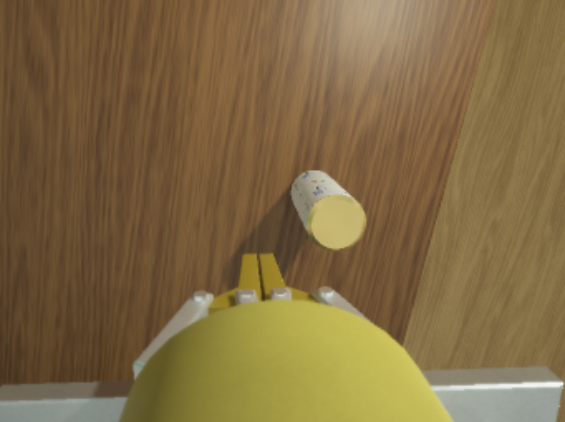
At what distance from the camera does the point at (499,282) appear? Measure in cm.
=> 155.0 cm
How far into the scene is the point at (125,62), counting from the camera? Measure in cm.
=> 43.1 cm
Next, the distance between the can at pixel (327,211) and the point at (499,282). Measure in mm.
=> 1416 mm
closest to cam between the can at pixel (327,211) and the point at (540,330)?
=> the can at pixel (327,211)
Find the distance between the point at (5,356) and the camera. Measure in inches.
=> 20.3 in
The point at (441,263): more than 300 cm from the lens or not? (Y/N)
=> N
